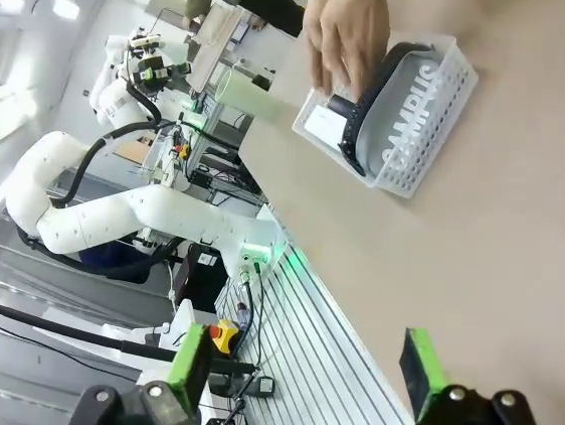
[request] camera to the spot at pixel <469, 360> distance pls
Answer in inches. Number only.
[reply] 12.3
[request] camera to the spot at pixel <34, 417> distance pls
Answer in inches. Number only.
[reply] 80.3
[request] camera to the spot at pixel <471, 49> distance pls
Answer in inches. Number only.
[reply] 17.1
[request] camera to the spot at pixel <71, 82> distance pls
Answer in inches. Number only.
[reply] 164.7
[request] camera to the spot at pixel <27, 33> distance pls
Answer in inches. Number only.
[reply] 90.8
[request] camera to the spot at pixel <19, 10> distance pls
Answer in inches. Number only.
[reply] 77.5
